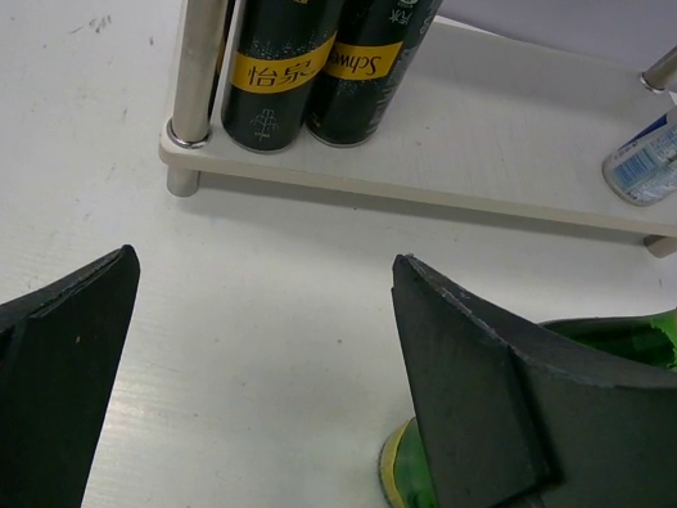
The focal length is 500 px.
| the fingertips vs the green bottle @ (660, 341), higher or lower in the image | Higher |
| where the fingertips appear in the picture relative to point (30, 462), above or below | Above |
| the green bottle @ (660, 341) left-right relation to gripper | Right |
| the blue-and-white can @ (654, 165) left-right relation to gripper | Right |
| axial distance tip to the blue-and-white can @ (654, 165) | 7.4 in |
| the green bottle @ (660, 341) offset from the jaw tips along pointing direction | 0.8 in |
